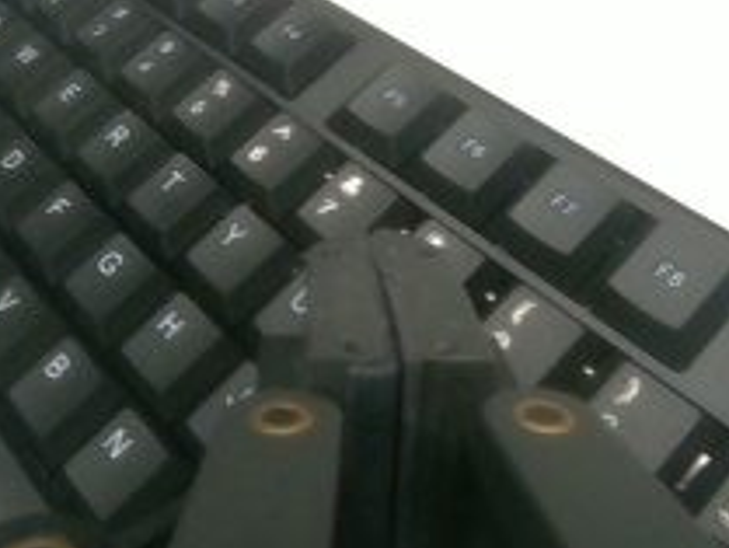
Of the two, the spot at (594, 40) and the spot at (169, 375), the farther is the spot at (594, 40).
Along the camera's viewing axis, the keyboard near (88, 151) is 15.0 centimetres out.
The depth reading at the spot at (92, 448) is 12.1 centimetres.
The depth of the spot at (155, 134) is 15.0 centimetres.
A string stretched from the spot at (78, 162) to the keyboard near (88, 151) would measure 0.3 centimetres.
